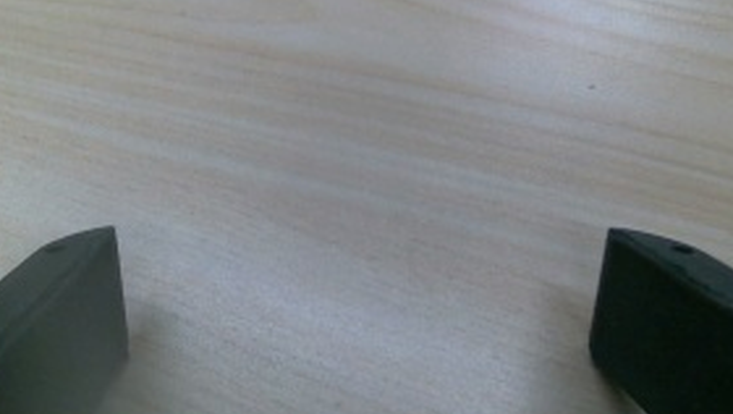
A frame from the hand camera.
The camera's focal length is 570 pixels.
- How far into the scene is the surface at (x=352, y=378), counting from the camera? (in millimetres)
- 99 mm
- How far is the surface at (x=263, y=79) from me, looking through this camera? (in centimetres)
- 13.1 cm
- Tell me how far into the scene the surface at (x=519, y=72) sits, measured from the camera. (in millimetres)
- 139 mm
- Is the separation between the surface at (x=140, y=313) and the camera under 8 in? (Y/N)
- Y
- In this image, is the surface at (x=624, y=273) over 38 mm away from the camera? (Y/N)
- Y
